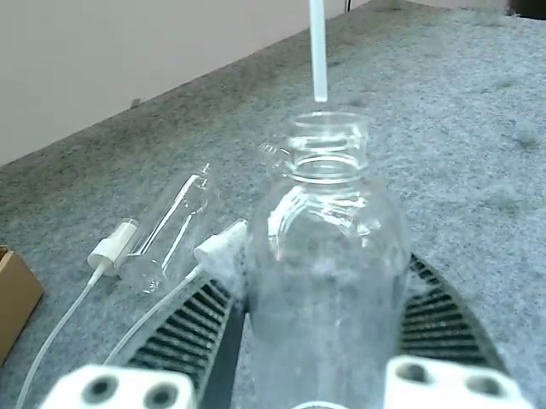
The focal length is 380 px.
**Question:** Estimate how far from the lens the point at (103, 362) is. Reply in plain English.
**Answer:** Maybe 22.1 centimetres.

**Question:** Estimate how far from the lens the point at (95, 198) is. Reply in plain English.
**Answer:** 34.1 centimetres, roughly.

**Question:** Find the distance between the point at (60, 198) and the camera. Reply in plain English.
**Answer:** Roughly 34.7 centimetres from the viewpoint.

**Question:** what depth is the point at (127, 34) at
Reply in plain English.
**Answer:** Maybe 43.3 centimetres.

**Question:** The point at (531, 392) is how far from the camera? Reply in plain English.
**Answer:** 18.0 centimetres, roughly.

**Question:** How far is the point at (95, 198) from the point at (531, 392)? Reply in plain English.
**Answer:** My estimate is 33.5 centimetres.

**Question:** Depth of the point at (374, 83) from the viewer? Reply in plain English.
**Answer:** I'd estimate 43.5 centimetres.

